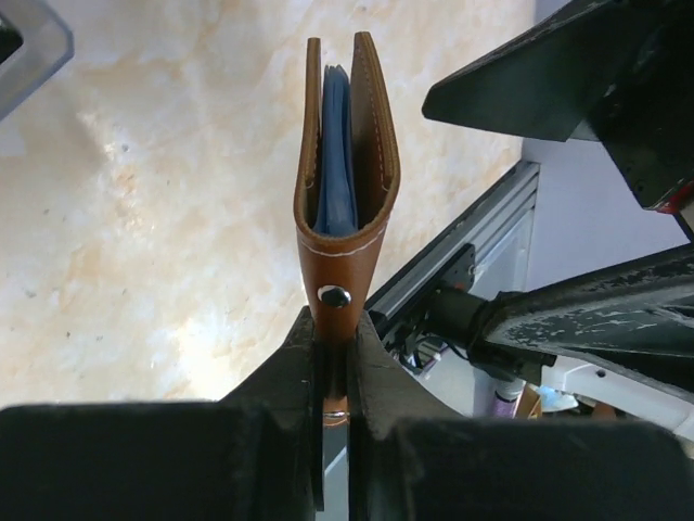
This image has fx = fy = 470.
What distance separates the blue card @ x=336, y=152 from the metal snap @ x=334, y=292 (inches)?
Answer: 1.2 inches
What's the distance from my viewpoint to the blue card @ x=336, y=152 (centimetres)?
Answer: 10.3 centimetres
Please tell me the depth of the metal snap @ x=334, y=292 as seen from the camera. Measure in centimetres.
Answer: 9.4 centimetres
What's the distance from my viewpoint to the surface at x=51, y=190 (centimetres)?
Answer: 21.2 centimetres
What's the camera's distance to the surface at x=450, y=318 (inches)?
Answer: 20.5 inches
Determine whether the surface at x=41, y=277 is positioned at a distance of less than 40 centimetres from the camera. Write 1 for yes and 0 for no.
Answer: 1
